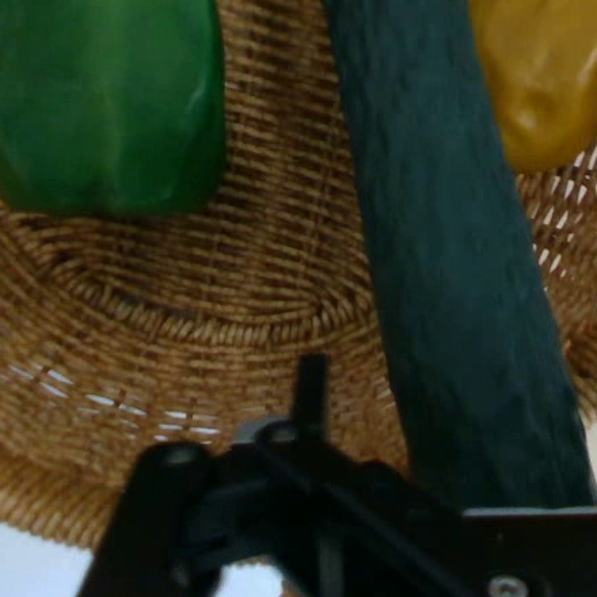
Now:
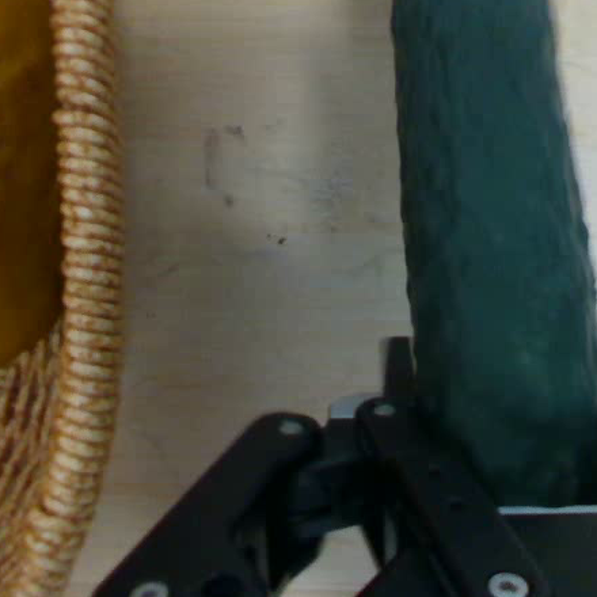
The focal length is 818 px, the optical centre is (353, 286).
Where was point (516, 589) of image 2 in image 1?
on the gripper
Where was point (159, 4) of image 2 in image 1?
out of view
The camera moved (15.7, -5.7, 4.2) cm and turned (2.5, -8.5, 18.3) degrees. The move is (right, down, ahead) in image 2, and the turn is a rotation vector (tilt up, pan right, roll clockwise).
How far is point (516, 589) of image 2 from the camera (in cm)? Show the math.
In image 1: it moves with the camera, so can't triangulate
Depth ≈ 9.3 cm
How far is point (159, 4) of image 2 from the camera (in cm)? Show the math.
In image 1: out of view, so can't triangulate
Depth ≈ 21.7 cm
